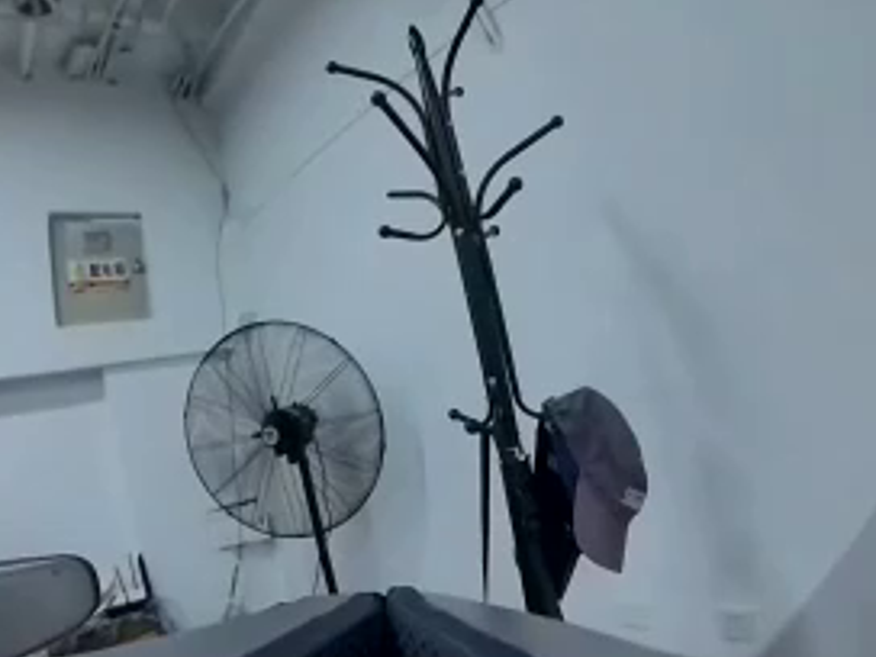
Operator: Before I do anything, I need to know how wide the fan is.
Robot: Close to 0.82 m.
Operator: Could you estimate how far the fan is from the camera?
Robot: 1.87 m or so.
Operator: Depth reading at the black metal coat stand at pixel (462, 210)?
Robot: I'd estimate 0.85 m.
